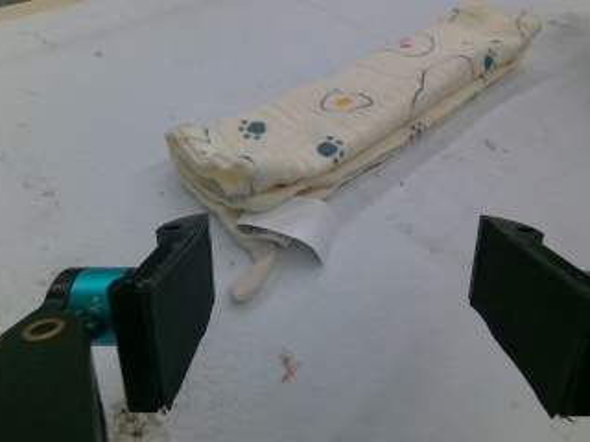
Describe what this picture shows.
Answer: A folded cream cloth with paw prints and other drawings lies on a scuffed, pale surface, with two black gripper jaws in the foreground.
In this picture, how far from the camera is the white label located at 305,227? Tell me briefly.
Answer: 18.4 cm.
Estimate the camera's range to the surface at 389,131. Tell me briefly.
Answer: 22.4 cm, roughly.
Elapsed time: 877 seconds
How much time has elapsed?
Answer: 877 seconds
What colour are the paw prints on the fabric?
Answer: Dark blue-teal
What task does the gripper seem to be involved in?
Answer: The gripper seems to be handling or about to pick up a folded cloth.
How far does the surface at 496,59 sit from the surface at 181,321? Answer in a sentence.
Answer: The distance is about 29.0 cm.
